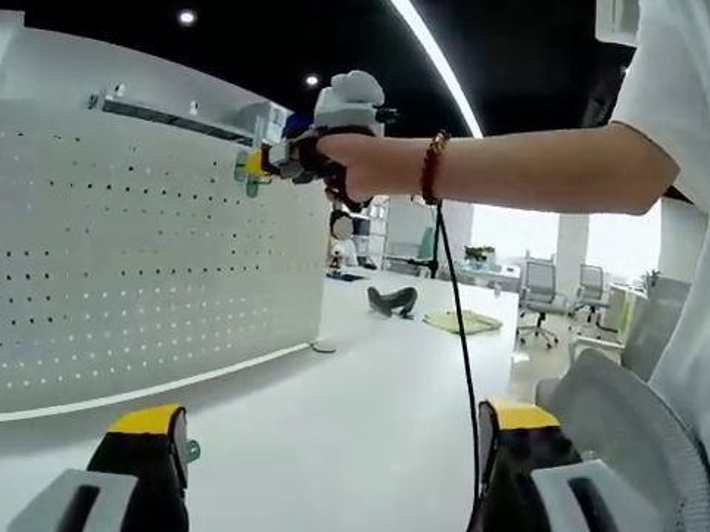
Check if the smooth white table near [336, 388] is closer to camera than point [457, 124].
Yes.
